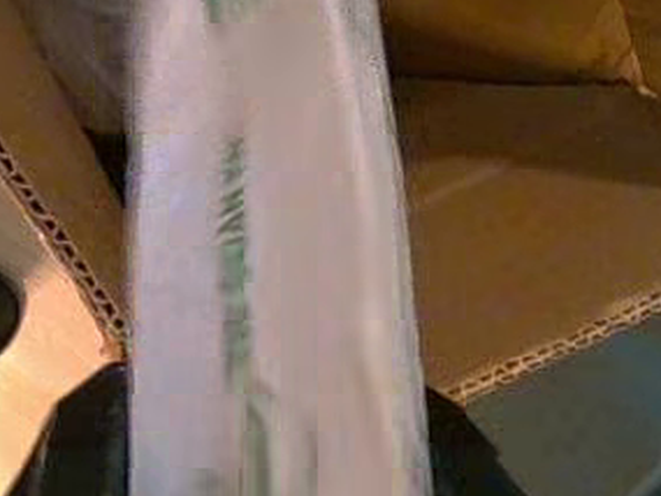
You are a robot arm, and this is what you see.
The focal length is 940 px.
When you look at this picture and think about how far things are from the camera, which would you say is nearer, the spot at pixel x=550, y=344 or the spot at pixel x=228, y=154? Answer: the spot at pixel x=228, y=154
Estimate the distance from the camera to the spot at pixel x=135, y=443. Answer: 0.076 m
Give me the range from the camera to the spot at pixel x=358, y=353. Answer: 0.076 m
